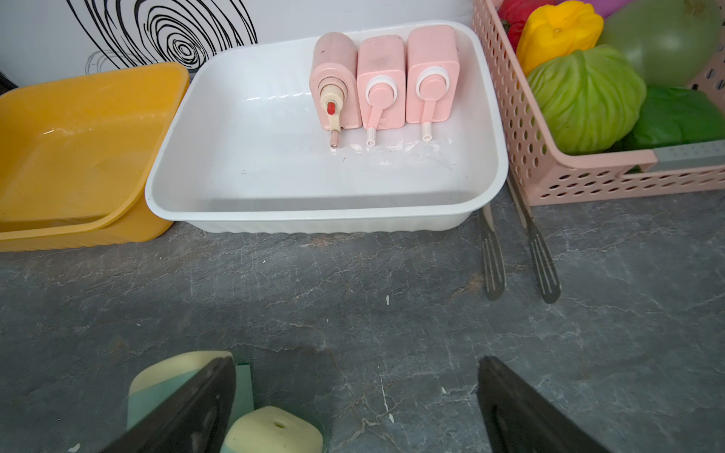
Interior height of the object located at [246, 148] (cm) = 7.1
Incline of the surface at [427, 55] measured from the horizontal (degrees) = 2
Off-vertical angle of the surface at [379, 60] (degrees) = 90
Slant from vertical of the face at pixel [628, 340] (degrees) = 90
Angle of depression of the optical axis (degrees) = 64
